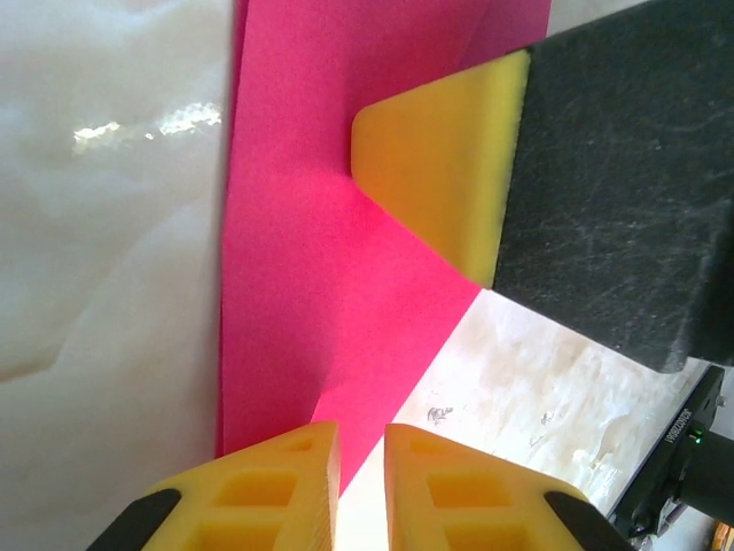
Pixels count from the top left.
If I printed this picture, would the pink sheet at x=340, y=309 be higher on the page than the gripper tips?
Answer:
yes
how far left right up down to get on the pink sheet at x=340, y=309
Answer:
0.01 m to the left and 0.02 m up
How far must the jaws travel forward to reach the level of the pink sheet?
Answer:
0.02 m
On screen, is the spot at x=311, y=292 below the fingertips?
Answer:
no
